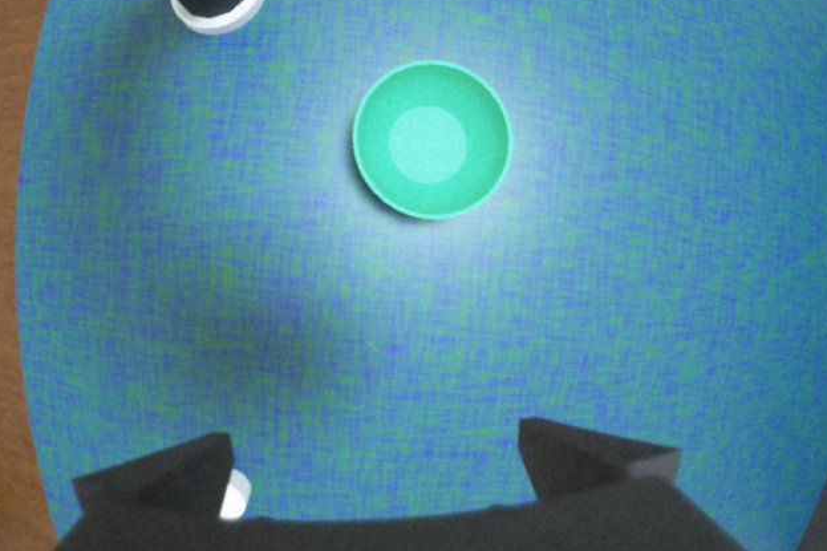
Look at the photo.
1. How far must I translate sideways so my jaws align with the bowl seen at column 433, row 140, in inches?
It's 2.2in to the right.
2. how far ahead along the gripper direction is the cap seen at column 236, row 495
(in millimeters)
Looks like 252mm.
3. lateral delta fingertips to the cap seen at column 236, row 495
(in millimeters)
Looks like 126mm to the left.
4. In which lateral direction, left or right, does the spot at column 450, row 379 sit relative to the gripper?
Right, as far as I can tell.
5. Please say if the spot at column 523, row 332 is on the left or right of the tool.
For the spot at column 523, row 332, it's right.
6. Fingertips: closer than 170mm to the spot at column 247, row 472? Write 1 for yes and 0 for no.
0
